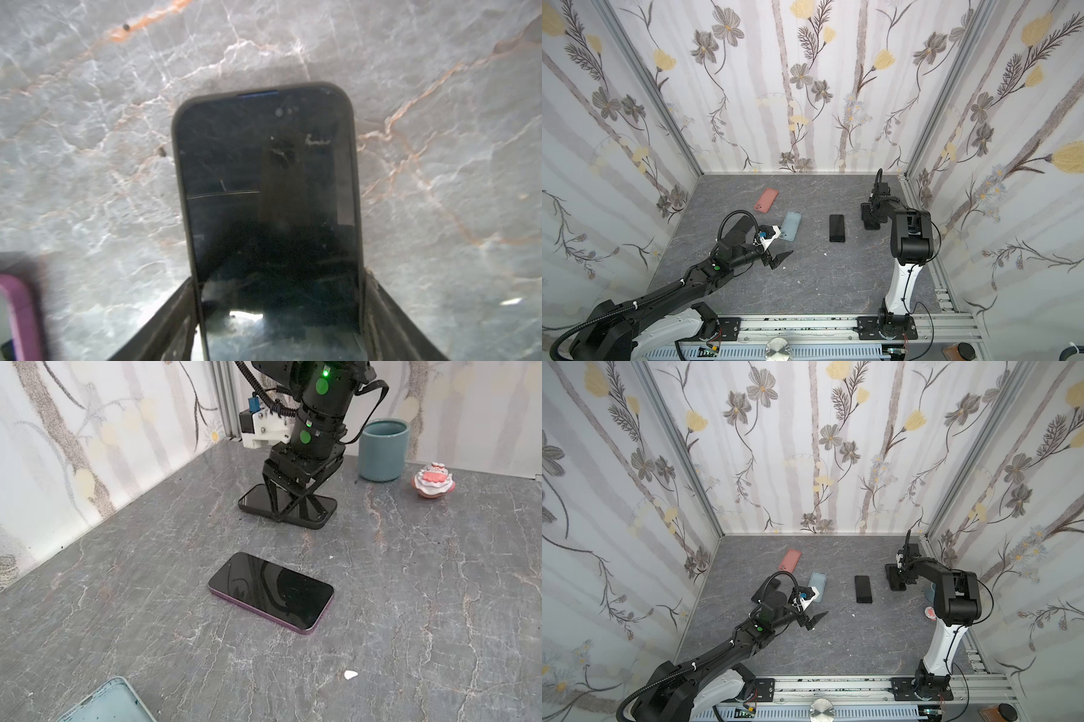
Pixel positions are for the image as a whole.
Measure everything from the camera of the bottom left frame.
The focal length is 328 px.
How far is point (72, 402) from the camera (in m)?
0.530
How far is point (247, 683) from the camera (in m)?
0.316
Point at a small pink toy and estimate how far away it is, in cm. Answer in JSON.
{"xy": [434, 479], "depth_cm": 46.9}
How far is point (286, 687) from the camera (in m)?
0.307
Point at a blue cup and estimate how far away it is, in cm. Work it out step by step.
Location: (382, 451)
Opposite edges: (358, 450), (406, 450)
Apparent size = 406 - 358 = 48 px
Physical size ~ 7.2 cm
Depth = focal length * physical size / apparent size = 328 * 7.2 / 48 = 49.2 cm
